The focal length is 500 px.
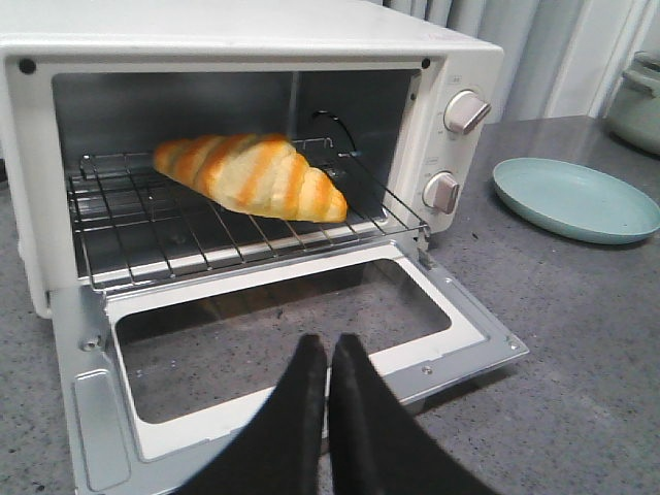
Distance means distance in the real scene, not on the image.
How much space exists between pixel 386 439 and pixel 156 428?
9.02 inches

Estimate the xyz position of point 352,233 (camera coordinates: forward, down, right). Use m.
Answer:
(0.446, 0.008, 0.019)

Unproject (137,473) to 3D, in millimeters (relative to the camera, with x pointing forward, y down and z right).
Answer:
(239, 117, -91)

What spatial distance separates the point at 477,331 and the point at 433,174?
0.145 m

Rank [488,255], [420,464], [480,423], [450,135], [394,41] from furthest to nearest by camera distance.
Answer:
1. [488,255]
2. [450,135]
3. [394,41]
4. [480,423]
5. [420,464]

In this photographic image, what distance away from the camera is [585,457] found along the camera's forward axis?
0.323 metres

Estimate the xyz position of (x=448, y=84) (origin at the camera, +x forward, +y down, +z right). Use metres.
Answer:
(0.396, -0.110, 0.091)

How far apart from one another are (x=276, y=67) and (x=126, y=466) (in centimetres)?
24.1

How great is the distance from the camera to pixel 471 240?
1.776ft

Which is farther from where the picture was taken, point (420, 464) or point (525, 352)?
point (525, 352)

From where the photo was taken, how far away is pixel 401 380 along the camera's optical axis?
317 millimetres

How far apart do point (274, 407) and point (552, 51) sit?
3.154 ft

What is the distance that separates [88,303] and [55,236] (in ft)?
0.154

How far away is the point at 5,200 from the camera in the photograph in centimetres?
48.4

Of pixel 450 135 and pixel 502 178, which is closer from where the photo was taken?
pixel 450 135

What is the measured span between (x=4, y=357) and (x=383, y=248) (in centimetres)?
28.4

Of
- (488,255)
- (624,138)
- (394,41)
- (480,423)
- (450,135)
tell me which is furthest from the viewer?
(624,138)

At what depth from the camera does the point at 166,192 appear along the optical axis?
19.65 inches

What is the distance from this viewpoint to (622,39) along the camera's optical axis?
94.0cm

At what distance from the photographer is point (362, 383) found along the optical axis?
8.6 centimetres

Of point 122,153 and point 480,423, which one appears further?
point 122,153

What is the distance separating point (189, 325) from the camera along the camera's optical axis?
372 millimetres

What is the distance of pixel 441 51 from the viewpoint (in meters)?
0.377
